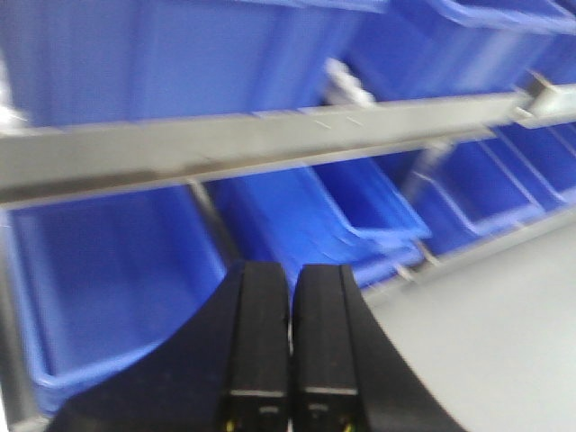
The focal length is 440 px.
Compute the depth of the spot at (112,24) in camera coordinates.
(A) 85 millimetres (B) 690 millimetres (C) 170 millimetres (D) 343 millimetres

D

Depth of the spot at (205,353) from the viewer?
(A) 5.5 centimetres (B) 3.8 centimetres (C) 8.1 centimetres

C

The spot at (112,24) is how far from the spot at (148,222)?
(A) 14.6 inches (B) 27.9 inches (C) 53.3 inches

B

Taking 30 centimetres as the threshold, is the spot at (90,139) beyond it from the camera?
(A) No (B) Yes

B

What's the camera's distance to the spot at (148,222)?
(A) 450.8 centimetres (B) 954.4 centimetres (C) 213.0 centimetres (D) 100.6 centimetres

D

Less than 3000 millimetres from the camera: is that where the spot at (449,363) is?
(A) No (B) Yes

B

